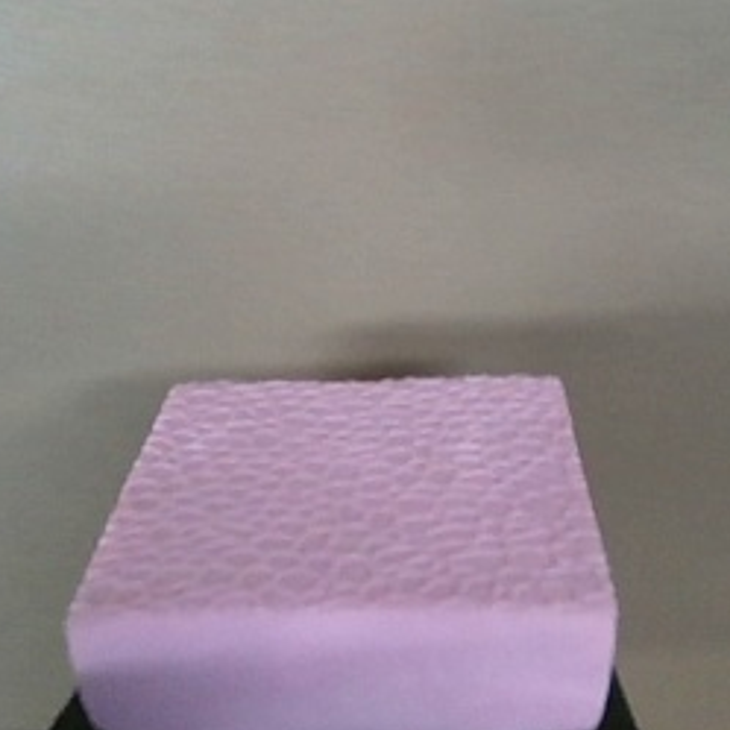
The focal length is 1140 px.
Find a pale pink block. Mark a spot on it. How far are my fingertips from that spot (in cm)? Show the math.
Where the fingertips would meet: at (360, 717), depth ≈ 16.4 cm
Pale pink block: at (353, 570), depth ≈ 12.8 cm
Ahead = object depth - fingertip depth = 12.8 - 16.4 = -3.6 cm
Right of the fingertips ≈ 0.2 cm
Down from the fingertips ≈ -3.0 cm
Straight-line distance = √(ahead² + right² + down²) = √((-3.6)² + 0.2² + (-3.0)²) = 4.7 cm
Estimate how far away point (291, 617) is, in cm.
12.1
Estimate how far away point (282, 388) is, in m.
0.173
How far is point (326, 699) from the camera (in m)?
0.123
